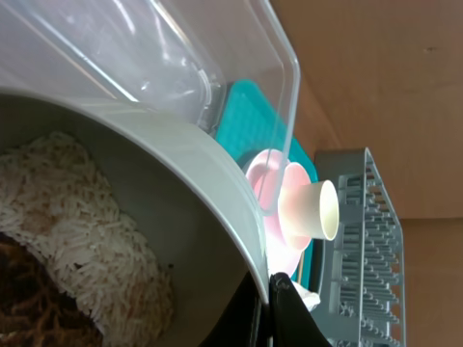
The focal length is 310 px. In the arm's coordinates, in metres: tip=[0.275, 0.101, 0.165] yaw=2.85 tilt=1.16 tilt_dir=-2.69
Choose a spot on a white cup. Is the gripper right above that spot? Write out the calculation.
White cup: pixel (308, 207)
Going straight down, the gripper lands at: (11, 260)
Offset right in the picture ~ 0.269 m
Offset up in the picture ~ 0.056 m
Picture right, in the arm's axes = (cos(yaw), sin(yaw)) = (cos(2.85), sin(2.85)) = (-0.958, 0.287)
Picture up, in the arm's axes = (-sin(yaw), cos(yaw)) = (-0.287, -0.958)
Move = offset right * picture right + offset up * picture up = 0.269 * (-0.958, 0.287) + 0.056 * (-0.287, -0.958) = (-0.274, 0.024) m
New position = tip + move = (0.275, 0.101) + (-0.274, 0.024) = (0.001, 0.125) m
Distance to move = sqrt((-0.274)**2 + 0.024**2) = 0.275 m
Lined up (within 0.02 m)? 0.275 >= 0.02, so no
